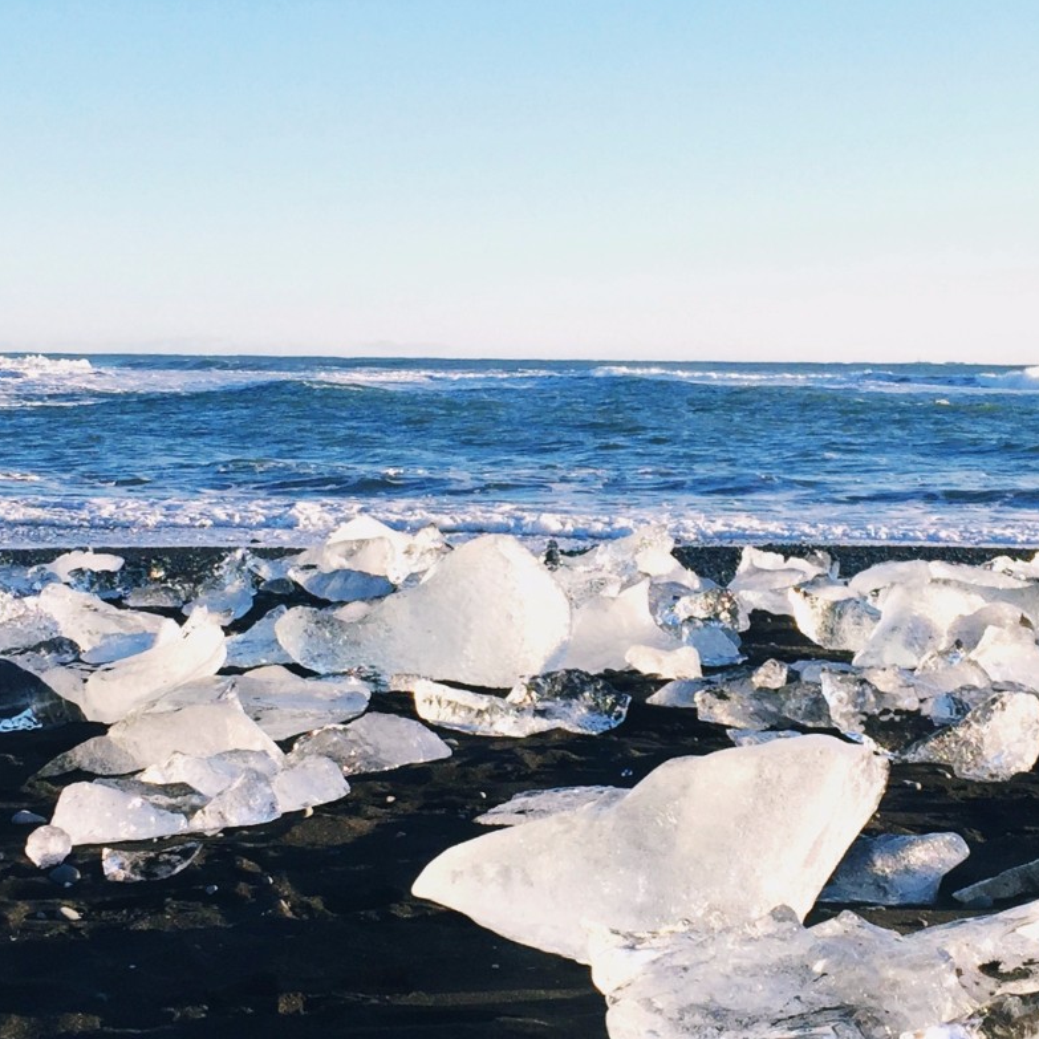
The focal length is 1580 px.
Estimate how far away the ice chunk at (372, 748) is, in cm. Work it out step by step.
Opposite edges: (295, 755), (428, 727)
True size ≈ 27.1 cm
Apparent size = √((428 − 295)² + (755 − 727)²) = 136 px
Depth = focal length × true size / apparent size = 1580 × 27.1 / 136 = 314.8 cm
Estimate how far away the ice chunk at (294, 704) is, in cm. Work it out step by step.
Opposite edges: (232, 688), (367, 706)
True size ≈ 29.3 cm
Apparent size = √((367 − 232)² + (706 − 688)²) = 136 px
Depth = focal length × true size / apparent size = 1580 × 29.3 / 136 = 340.4 cm
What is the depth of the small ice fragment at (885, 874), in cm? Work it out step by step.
Opposite edges: (820, 899), (969, 848)
True size ≈ 24.3 cm
Apparent size = √((969 − 820)² + (899 − 848)²) = 157 px
Depth = focal length × true size / apparent size = 1580 × 24.3 / 157 = 244.5 cm
